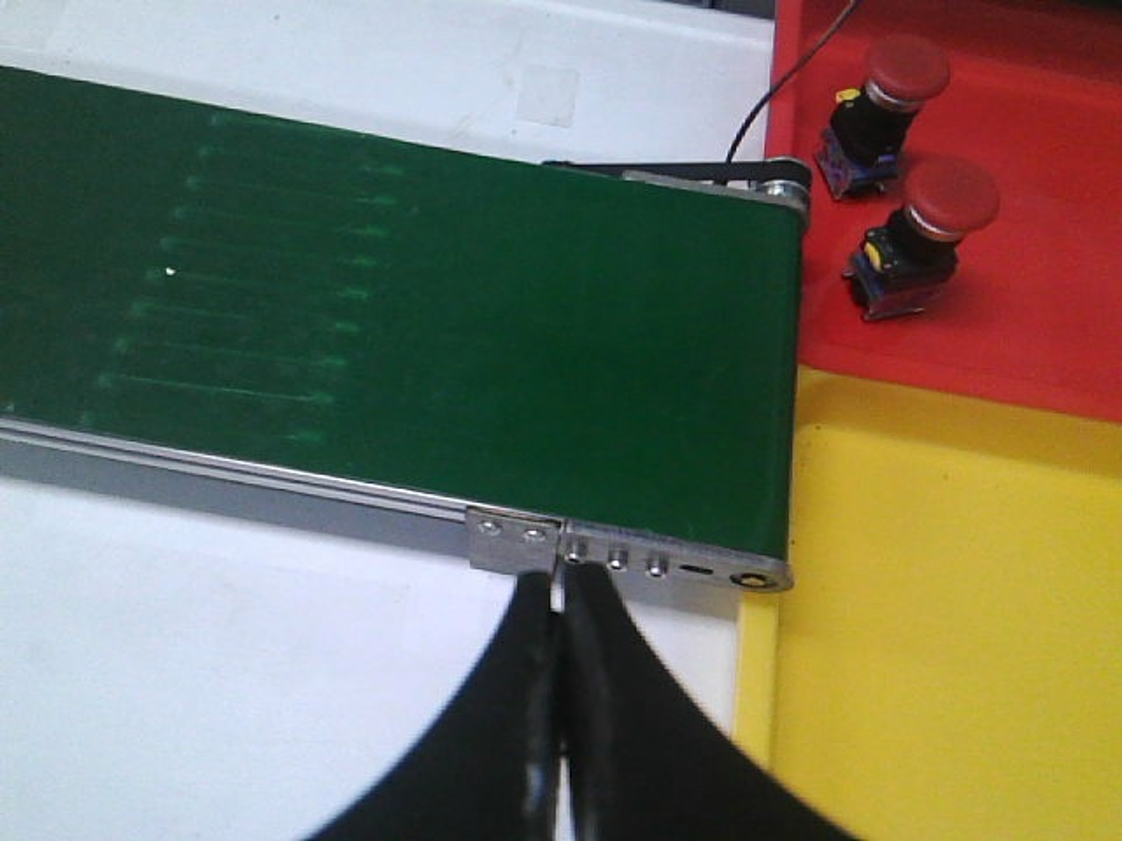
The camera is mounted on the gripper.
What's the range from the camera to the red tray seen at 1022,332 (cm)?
41.8 centimeters.
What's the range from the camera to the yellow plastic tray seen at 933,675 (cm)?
34.4 centimeters.
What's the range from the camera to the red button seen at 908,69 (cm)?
38.7 centimeters.
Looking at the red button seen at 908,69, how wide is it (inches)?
1.4 inches.
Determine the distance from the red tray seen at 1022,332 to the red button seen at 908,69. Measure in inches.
5.4 inches.
